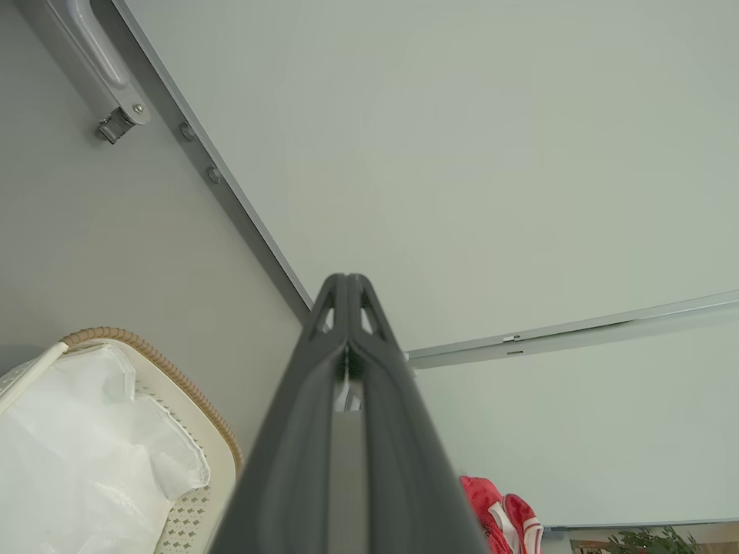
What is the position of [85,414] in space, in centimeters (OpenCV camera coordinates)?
(-31.4, 15.4, 38.7)

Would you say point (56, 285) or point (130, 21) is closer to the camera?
point (56, 285)

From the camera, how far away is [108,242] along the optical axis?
0.51 metres

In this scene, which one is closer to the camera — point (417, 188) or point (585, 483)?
point (417, 188)

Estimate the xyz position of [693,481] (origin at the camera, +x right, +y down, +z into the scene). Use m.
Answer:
(0.962, 0.609, 1.158)

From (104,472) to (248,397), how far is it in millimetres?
322

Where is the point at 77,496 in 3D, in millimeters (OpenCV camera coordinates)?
(-306, 233, 363)

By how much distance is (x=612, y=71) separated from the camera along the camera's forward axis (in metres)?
0.54

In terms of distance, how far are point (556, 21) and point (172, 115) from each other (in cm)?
66.3

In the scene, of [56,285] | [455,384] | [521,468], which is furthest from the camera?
[521,468]

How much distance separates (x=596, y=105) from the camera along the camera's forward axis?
0.57m

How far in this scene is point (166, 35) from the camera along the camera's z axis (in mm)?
555

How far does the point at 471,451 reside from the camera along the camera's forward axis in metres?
1.20

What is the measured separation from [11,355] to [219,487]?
0.29m

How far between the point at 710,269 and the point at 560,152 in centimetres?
38.9

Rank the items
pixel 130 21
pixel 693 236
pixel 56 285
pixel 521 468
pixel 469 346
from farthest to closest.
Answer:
pixel 521 468 > pixel 469 346 > pixel 693 236 > pixel 130 21 > pixel 56 285

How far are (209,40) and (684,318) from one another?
40.94 inches

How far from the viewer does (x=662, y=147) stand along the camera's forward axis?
595 mm

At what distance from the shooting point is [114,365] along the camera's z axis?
14.84 inches

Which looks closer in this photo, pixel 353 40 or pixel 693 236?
pixel 353 40

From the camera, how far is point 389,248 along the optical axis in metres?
0.77

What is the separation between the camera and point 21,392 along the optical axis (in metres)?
0.25

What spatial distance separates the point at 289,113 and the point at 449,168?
0.29 metres
